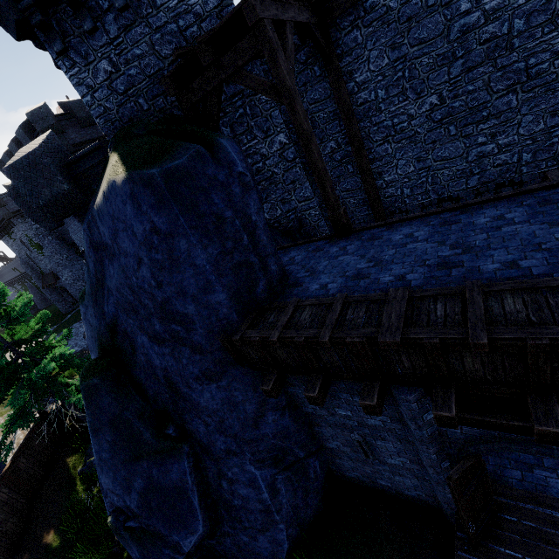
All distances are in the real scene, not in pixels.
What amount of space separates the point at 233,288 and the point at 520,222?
17.4ft

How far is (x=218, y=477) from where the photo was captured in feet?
22.9

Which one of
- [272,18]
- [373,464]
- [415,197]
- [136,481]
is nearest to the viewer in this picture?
[272,18]

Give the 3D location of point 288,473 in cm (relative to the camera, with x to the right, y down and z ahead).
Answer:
(23, 491, 707)

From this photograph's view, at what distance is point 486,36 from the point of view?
649cm

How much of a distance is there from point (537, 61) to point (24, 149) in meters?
13.8

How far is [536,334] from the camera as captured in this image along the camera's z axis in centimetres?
299

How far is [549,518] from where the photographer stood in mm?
5211

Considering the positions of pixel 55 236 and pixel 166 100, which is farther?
pixel 55 236

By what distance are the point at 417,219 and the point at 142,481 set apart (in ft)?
30.8

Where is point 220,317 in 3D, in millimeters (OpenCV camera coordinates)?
(-1283, 827, 6082)

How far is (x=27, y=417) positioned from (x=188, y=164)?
12562mm

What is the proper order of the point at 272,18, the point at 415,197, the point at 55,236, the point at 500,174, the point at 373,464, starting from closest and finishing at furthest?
the point at 272,18, the point at 373,464, the point at 500,174, the point at 415,197, the point at 55,236

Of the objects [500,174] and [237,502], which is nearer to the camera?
[237,502]

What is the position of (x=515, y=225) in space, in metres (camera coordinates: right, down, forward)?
(3.92, -0.89, 4.64)

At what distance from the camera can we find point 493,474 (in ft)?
19.9

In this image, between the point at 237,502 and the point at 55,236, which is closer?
the point at 237,502

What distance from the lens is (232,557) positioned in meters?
7.48

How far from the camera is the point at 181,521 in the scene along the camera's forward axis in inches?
277

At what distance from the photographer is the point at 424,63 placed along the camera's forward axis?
721cm

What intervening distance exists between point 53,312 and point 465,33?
6090 cm

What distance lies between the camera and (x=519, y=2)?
6.01 metres

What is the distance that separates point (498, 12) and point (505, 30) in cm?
39
